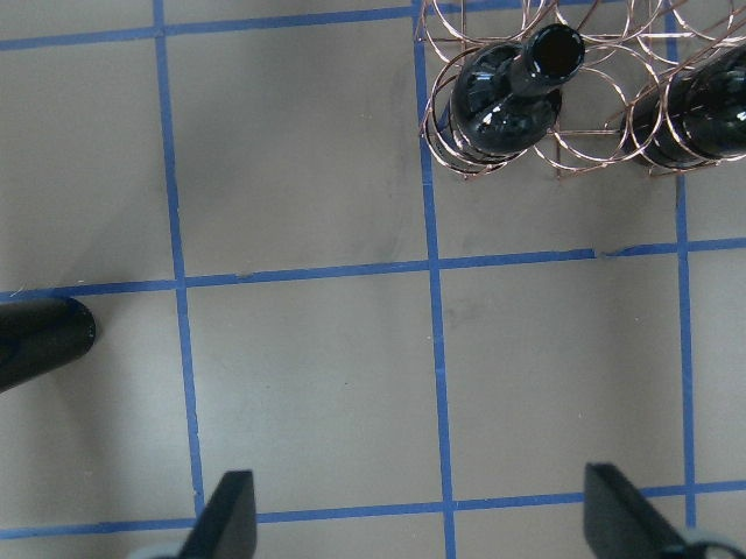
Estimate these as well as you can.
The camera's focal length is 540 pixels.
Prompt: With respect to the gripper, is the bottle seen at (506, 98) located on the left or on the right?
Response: Right

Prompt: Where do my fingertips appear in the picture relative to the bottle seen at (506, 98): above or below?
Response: Below

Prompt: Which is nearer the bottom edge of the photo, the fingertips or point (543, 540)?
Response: Point (543, 540)

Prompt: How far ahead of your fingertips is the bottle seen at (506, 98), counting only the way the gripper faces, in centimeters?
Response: 18.0 cm

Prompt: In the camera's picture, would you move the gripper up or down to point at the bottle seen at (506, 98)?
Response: Up

